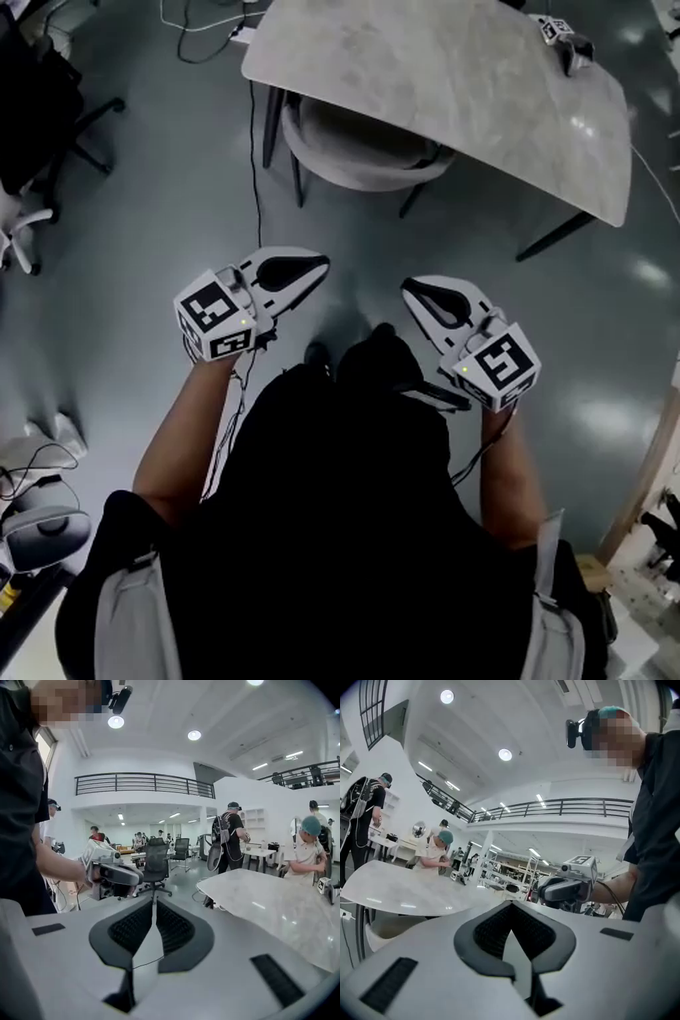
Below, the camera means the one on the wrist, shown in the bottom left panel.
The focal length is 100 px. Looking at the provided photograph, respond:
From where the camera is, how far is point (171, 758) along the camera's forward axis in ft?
11.03

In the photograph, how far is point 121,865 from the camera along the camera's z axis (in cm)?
24.5

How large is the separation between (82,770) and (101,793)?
53.50 inches

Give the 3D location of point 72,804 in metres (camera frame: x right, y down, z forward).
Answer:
(-3.168, -1.533, 2.224)

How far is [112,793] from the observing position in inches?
106.60

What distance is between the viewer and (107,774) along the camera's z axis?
258.6 cm

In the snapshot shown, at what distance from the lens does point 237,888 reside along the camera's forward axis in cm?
61.8

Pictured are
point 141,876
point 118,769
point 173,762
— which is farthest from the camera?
point 173,762

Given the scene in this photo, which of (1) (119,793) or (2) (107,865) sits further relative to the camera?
(1) (119,793)

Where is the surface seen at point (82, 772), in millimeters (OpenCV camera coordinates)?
(-3022, -2823, 2213)

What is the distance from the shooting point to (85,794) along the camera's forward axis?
2356 mm

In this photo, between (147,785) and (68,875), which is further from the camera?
(147,785)

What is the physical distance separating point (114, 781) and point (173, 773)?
2.28m

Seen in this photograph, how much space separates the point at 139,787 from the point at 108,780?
45.83 inches

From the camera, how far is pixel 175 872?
9.790ft

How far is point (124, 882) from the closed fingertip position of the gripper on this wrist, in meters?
0.10

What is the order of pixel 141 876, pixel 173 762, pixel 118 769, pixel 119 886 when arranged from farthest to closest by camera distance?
pixel 173 762
pixel 118 769
pixel 119 886
pixel 141 876

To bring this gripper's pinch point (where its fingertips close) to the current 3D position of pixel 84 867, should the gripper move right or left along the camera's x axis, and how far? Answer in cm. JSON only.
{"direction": "left", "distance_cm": 20.5}

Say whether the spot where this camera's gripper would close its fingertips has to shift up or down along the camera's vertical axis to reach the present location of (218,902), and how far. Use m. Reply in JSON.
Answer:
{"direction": "down", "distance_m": 0.240}

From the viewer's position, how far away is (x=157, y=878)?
1582 millimetres

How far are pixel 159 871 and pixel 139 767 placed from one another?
375.7 cm

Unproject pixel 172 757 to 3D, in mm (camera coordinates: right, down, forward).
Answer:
(230, -3917, 3369)

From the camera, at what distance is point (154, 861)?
1968 millimetres

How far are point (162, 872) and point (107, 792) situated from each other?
10.240 feet

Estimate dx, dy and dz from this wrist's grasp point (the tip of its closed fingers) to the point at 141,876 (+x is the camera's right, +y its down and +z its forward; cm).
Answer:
(-3.2, 0.3, 8.4)

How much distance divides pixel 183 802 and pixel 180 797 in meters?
0.21

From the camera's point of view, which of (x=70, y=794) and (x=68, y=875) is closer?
(x=68, y=875)
